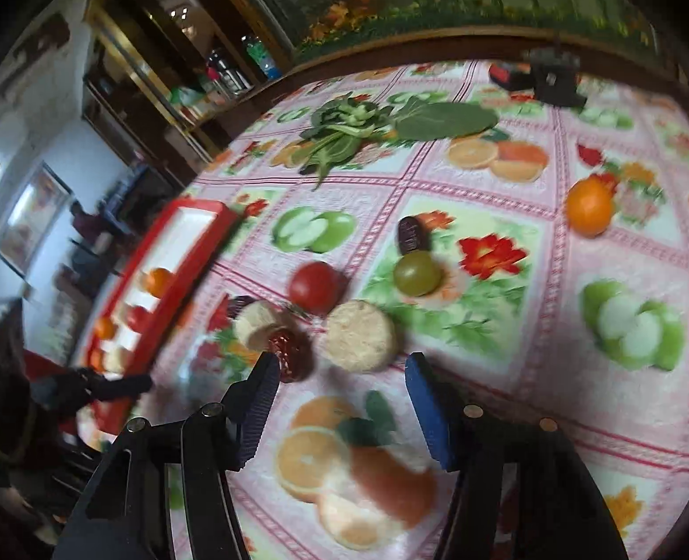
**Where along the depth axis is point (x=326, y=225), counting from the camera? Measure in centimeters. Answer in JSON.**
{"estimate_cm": 21.0}

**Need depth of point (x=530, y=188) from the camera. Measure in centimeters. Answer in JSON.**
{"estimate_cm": 15.0}

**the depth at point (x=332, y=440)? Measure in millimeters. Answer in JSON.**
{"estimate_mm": 123}

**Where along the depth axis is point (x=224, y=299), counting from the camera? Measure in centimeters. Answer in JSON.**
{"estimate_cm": 21.8}

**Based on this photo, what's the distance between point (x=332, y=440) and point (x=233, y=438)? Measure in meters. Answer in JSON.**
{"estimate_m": 0.073}

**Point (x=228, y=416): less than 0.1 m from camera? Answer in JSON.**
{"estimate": true}

